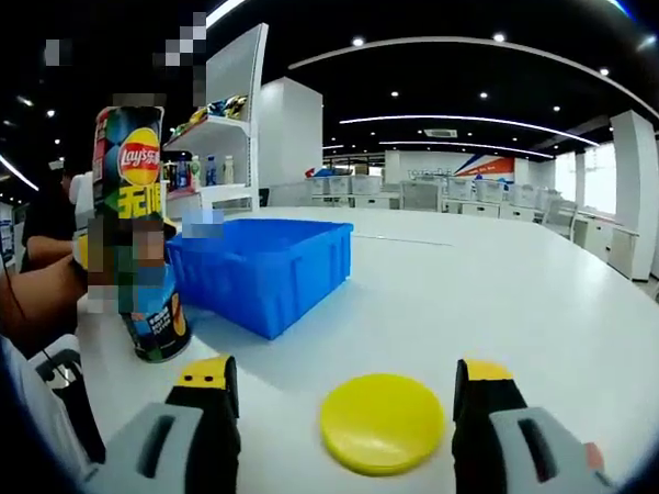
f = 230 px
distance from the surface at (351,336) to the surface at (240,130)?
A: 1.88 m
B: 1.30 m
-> B: 1.30 m
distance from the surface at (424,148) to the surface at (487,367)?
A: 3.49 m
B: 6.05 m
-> B: 6.05 m
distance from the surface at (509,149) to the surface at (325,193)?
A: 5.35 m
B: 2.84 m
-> A: 5.35 m
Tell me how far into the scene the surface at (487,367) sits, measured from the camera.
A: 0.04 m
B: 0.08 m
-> B: 0.08 m
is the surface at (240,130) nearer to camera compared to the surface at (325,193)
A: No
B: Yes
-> B: Yes
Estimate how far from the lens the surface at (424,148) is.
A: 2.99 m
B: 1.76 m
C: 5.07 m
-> C: 5.07 m
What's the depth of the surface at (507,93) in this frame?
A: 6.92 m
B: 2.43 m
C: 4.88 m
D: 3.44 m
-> B: 2.43 m
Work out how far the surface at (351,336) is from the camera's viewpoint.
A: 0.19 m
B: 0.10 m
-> A: 0.19 m
